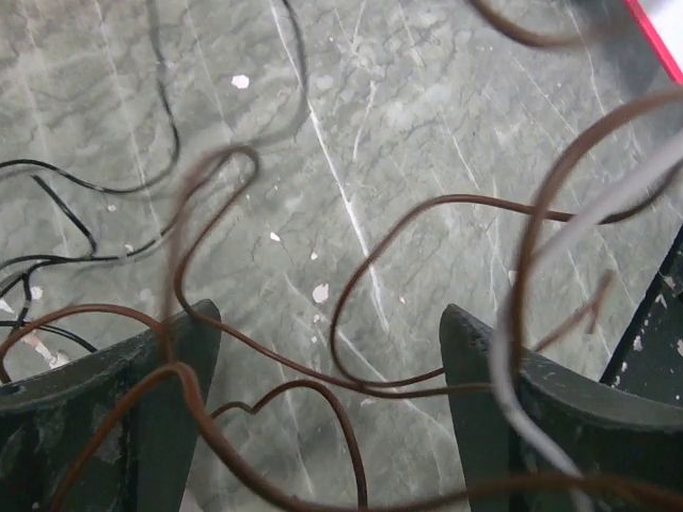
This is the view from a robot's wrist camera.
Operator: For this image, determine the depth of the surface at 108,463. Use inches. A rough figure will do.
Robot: Somewhere near 3 inches.
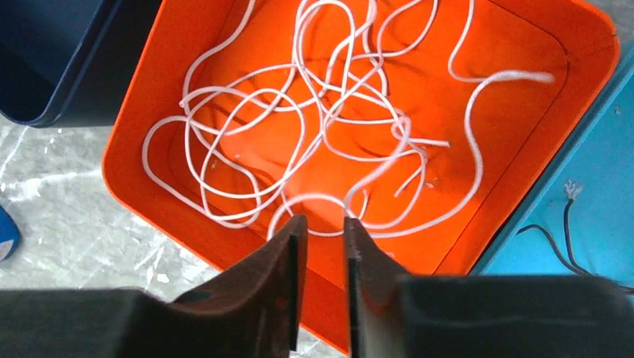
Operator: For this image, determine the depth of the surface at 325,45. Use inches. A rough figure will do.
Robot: Somewhere near 9 inches.
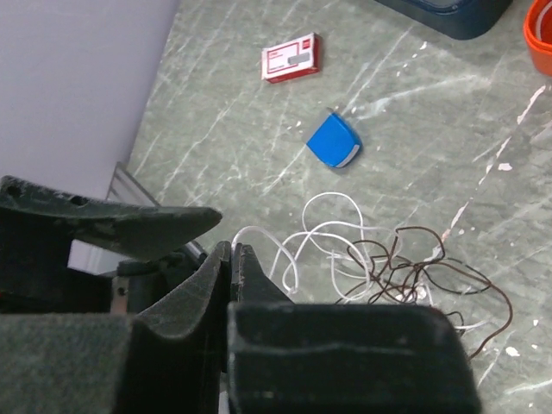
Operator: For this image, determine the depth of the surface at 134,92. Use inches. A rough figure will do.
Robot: Somewhere near 24 inches.
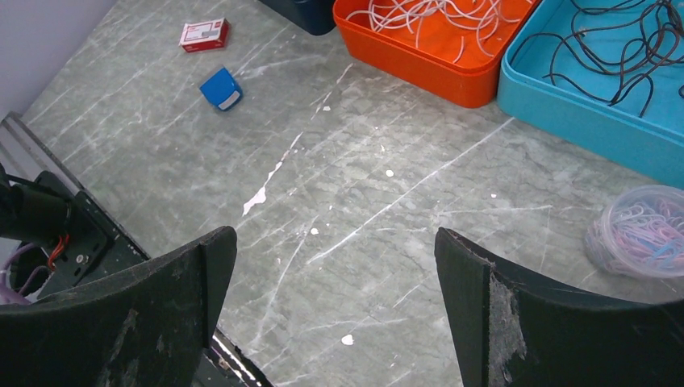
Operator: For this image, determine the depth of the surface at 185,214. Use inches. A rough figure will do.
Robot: Somewhere near 16 inches.
